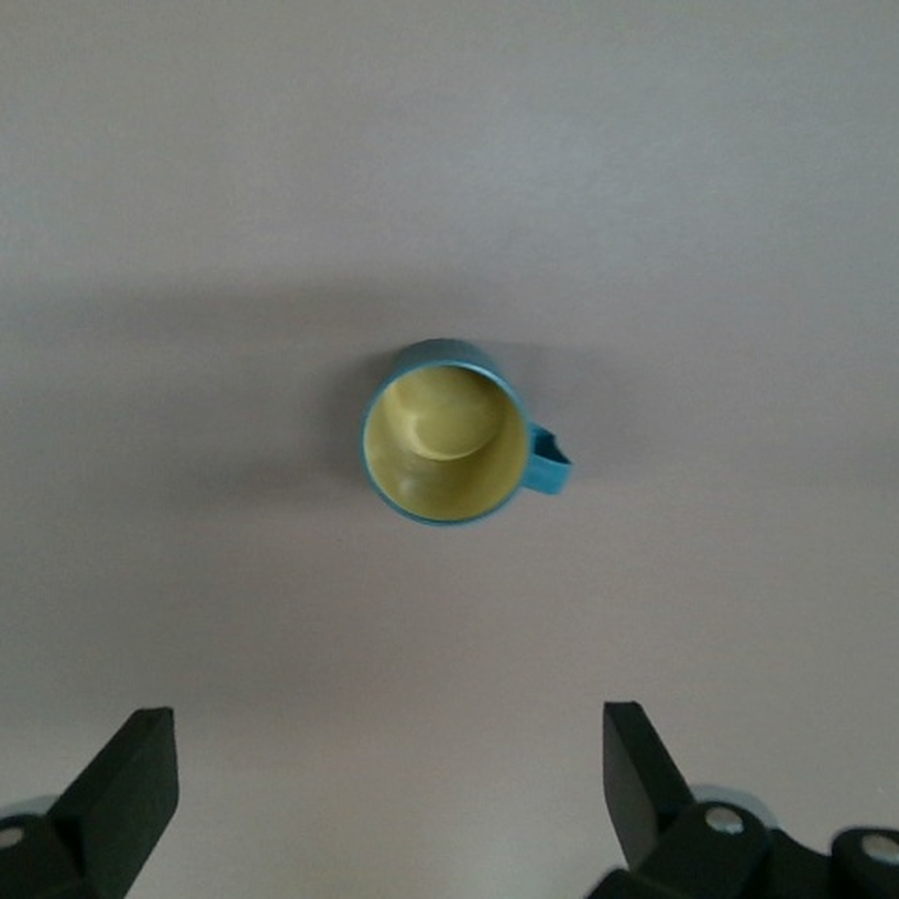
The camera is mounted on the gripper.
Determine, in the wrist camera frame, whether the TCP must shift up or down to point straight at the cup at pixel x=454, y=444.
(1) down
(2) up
(2) up
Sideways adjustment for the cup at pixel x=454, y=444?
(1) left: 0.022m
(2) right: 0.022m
(2) right: 0.022m
